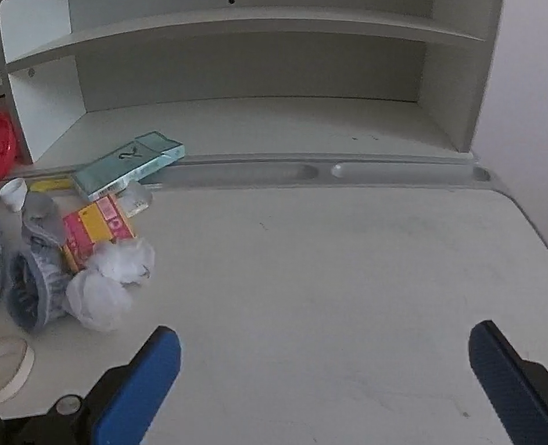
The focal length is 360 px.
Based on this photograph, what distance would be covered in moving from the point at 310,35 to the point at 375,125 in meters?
0.14

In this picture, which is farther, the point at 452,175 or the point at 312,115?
the point at 312,115

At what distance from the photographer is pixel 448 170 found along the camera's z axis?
0.30m

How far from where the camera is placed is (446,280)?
19.9 cm

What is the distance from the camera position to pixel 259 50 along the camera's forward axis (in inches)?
15.98

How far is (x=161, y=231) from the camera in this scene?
0.24m

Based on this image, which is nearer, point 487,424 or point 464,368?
point 487,424

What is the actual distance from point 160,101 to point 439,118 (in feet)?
1.18

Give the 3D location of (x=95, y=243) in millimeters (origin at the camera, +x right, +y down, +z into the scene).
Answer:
(-117, 13, 210)

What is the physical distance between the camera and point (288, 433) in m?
0.14

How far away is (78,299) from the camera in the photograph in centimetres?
16.0

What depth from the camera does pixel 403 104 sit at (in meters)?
0.43

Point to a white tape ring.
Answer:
[0,370]

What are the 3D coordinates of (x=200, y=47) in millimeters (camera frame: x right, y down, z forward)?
(-99, -218, 404)

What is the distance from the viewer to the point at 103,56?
40.4 centimetres

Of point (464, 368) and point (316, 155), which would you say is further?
point (316, 155)

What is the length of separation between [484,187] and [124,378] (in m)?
0.31
